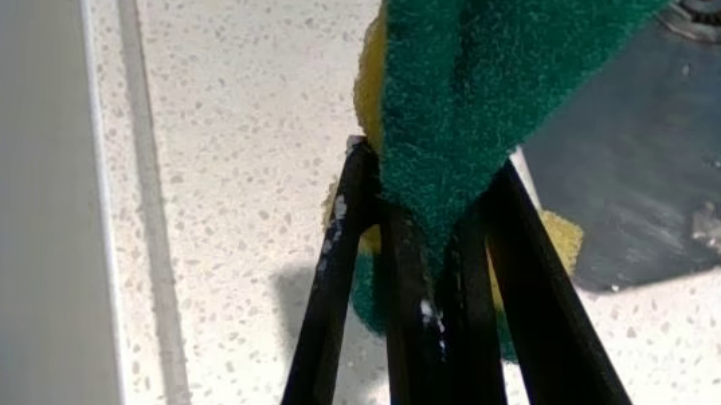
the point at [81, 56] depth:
35.4 cm
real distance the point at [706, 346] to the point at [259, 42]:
24.0 cm
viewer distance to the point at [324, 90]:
40.8 cm
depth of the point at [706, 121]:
65.0 cm
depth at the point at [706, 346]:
35.2 cm
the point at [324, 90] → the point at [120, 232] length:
12.3 cm
